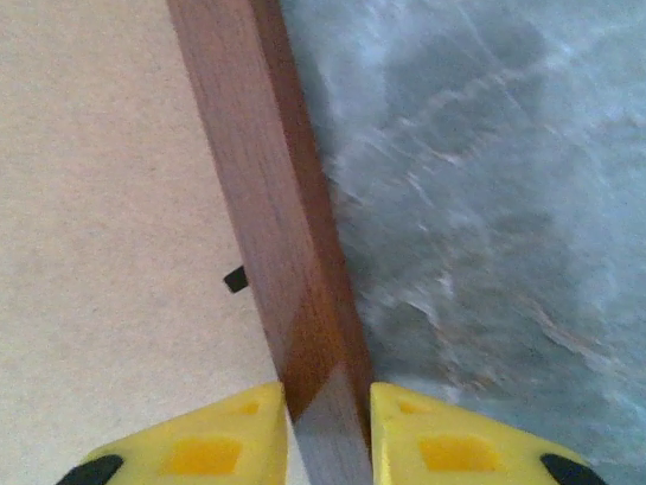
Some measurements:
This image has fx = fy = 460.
**Question:** Tell me the distance from the camera to the spot at (596, 101).
(A) 8 cm
(B) 17 cm
(C) 37 cm
**Answer:** A

**Question:** Tell me the distance from the camera to the spot at (180, 161).
(A) 25 cm
(B) 16 cm
(C) 7 cm
(D) 10 cm
**Answer:** D

**Question:** Tell me the distance from the camera to the spot at (488, 25).
(A) 8 cm
(B) 27 cm
(C) 15 cm
**Answer:** A

